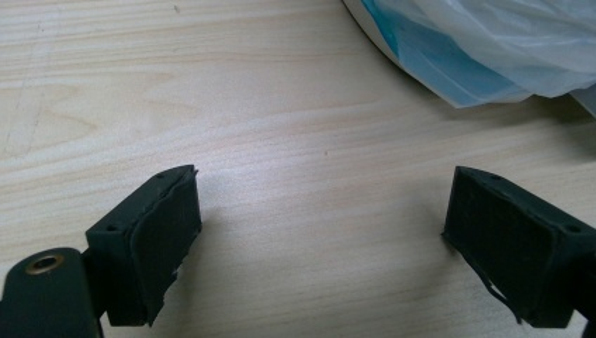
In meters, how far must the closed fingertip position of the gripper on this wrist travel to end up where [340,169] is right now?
0.010

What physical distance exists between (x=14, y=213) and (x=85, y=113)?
4.4 centimetres

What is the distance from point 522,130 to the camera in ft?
0.404

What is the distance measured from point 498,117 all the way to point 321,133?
0.245 feet

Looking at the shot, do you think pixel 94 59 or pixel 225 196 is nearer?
pixel 225 196

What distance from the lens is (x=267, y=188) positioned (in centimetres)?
11.0

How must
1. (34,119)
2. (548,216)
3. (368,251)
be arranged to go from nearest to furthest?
1. (548,216)
2. (368,251)
3. (34,119)

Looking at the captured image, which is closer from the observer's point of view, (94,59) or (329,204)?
(329,204)

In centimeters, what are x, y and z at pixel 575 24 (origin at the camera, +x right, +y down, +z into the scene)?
(6.4, -3.3, 7.0)

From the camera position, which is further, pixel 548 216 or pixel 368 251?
pixel 368 251

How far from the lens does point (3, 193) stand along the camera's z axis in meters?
0.108

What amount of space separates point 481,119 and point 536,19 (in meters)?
0.059

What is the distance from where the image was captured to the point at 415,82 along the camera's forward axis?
134mm

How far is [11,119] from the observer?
123 millimetres

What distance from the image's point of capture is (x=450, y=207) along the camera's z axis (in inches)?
3.53

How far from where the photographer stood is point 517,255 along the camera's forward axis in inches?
2.62

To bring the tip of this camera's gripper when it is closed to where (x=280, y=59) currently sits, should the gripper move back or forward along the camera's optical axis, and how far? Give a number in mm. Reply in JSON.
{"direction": "forward", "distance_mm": 26}

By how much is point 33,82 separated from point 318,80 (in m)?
0.124

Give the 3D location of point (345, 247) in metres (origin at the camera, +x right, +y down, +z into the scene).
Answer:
(0.015, 0.026, 0.101)

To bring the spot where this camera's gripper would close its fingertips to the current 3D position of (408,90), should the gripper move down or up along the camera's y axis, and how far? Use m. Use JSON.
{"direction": "up", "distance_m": 0.041}

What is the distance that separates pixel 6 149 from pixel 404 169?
15.1 centimetres

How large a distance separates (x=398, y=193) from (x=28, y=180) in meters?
0.134

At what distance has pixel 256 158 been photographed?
115 mm

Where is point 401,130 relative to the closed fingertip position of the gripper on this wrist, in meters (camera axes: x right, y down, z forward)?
(0.032, -0.023, 0.009)

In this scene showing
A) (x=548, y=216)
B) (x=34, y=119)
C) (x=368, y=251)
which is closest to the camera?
(x=548, y=216)

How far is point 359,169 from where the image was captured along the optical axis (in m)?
0.114

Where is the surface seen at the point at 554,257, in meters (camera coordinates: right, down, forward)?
(0.050, 0.017, 0.059)
